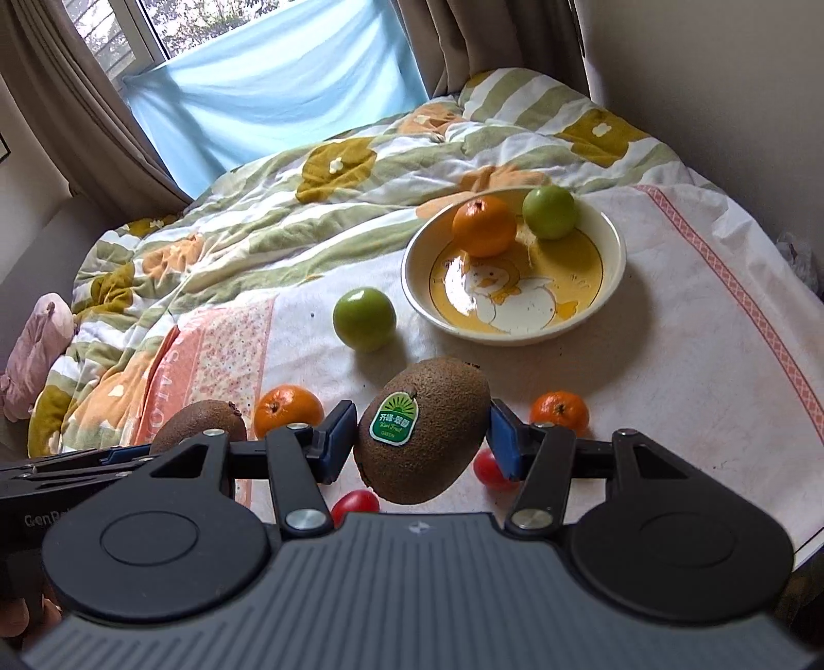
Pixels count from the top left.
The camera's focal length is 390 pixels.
| the kiwi near 450,389 est. width (m) | 0.04 |
| the kiwi near 450,389 depth (from camera) (m) | 0.13 |
| Euclidean the red tomato near 356,501–the kiwi near 450,389 (m) | 0.15 |
